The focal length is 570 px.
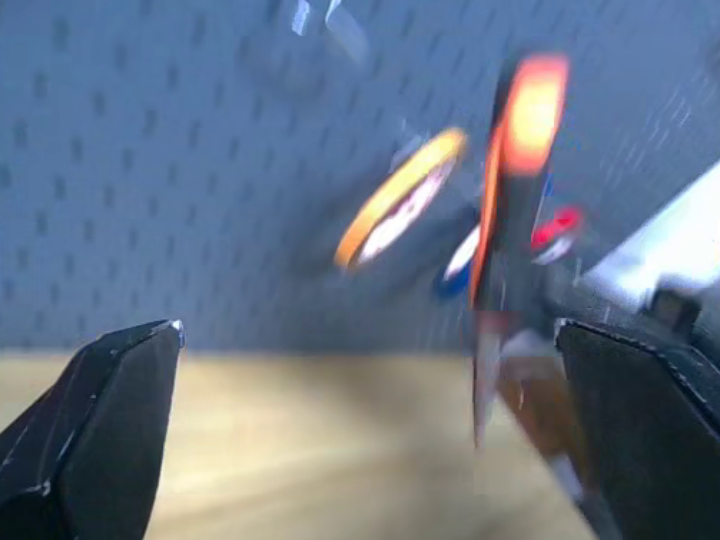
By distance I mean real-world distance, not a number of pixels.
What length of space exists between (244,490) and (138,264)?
0.554ft

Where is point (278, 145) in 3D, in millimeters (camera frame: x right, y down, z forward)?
(-47, -71, 323)

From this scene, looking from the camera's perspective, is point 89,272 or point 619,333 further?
point 89,272

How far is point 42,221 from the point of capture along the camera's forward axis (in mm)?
283

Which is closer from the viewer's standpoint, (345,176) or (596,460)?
(596,460)

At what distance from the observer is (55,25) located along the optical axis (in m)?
0.21

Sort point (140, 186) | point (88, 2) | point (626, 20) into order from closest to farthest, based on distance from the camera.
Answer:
point (88, 2)
point (140, 186)
point (626, 20)

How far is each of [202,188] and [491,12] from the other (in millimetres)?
196

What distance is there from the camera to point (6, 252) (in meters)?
0.29

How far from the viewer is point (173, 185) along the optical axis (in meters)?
0.31

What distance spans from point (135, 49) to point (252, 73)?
59 millimetres

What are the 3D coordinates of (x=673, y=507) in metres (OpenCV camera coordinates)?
(0.041, 0.031, 0.075)

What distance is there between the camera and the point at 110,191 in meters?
0.29

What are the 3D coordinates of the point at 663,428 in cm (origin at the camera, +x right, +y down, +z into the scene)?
(4.1, 2.2, 7.8)

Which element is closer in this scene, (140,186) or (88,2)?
(88,2)

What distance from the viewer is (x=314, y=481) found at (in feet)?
1.38

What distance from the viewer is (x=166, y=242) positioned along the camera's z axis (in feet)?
1.10

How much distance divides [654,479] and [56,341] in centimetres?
36.2

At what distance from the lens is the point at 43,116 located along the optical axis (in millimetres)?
241

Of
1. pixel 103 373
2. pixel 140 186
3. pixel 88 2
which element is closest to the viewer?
pixel 103 373

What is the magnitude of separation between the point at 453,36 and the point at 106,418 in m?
0.32

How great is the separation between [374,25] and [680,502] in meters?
0.28

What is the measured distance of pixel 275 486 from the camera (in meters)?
0.40
